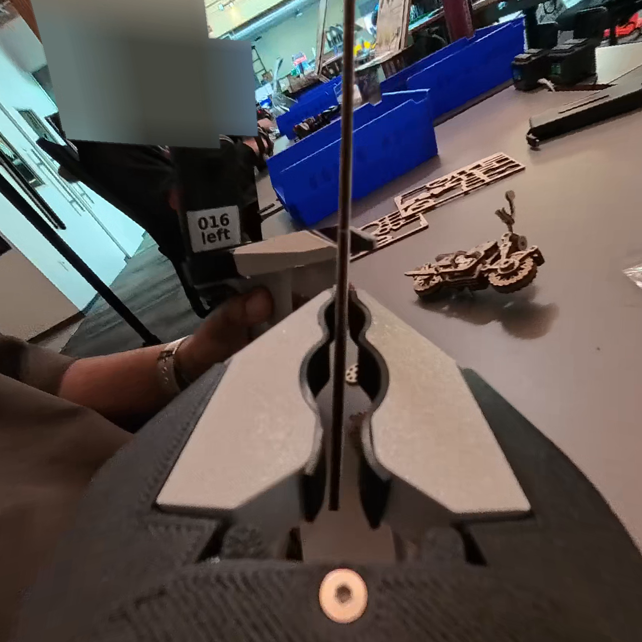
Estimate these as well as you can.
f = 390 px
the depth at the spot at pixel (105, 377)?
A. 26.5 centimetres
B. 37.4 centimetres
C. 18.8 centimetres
B
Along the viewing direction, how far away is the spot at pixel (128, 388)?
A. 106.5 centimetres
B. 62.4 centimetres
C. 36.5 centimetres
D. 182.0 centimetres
C
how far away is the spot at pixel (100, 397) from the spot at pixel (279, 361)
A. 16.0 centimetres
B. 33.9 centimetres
B
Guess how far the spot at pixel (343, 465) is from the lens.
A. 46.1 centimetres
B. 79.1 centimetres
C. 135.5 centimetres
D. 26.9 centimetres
D
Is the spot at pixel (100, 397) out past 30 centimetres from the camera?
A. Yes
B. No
A
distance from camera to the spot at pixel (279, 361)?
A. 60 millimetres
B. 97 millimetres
B
